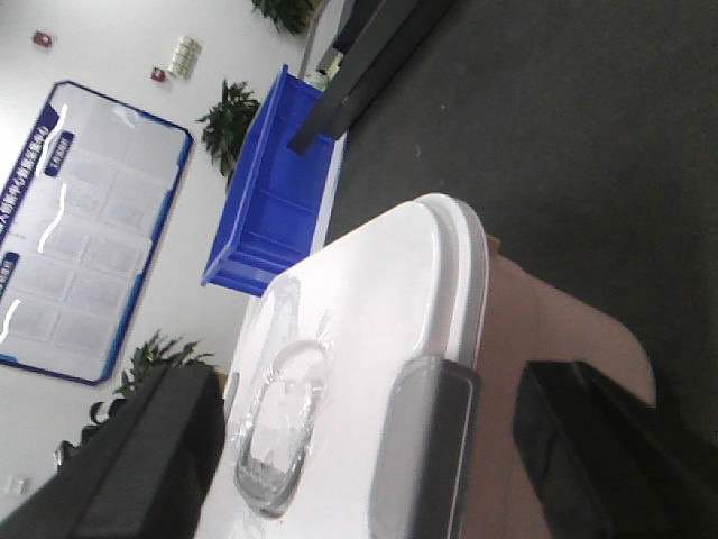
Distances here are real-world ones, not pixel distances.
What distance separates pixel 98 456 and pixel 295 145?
3.610 feet

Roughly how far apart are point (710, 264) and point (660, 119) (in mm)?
110

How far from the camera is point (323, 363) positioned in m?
0.304

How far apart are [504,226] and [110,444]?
42.3 centimetres

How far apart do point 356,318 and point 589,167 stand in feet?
0.717

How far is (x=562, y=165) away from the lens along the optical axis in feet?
1.407

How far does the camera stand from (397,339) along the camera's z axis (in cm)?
23.3

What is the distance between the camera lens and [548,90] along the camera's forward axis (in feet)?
1.587

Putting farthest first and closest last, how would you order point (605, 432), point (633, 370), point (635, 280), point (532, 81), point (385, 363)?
point (532, 81), point (635, 280), point (633, 370), point (385, 363), point (605, 432)

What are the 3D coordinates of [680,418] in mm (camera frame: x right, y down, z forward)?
(154, 80, 268)

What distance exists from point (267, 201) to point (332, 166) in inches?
5.96

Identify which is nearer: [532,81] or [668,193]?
[668,193]

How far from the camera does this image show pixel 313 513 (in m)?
0.242

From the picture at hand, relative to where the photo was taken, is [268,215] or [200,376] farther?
[268,215]

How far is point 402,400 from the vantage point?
202mm

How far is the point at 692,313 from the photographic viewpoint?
0.287m

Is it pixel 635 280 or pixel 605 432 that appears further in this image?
pixel 635 280

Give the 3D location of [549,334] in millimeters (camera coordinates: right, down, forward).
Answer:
(85, 37, 246)

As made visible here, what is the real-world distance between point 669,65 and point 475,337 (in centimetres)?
26.3

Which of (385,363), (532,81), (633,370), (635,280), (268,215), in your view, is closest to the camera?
(385,363)

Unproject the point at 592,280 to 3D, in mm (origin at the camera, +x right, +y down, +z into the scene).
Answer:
(150, 19, 356)

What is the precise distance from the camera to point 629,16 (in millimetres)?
415

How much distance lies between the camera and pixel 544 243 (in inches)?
16.29
